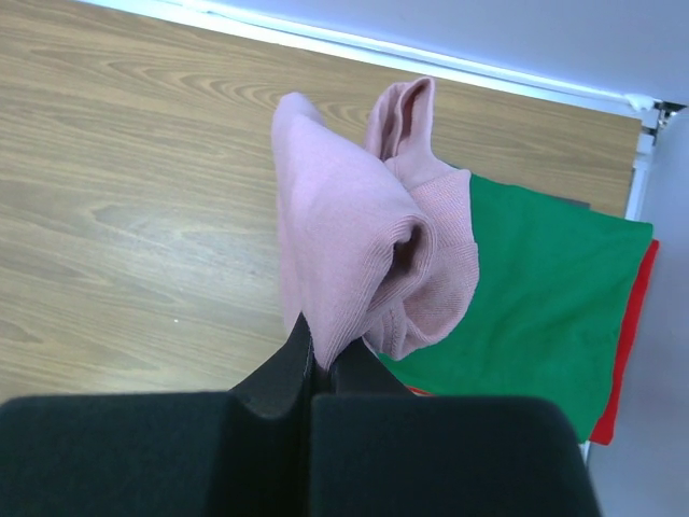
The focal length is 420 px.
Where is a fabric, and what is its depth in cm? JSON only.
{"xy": [604, 431], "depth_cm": 37.6}
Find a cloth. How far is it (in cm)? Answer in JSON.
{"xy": [362, 268], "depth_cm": 10.1}
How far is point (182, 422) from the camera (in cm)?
3.3
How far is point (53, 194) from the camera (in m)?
0.473
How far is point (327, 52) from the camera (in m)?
0.467
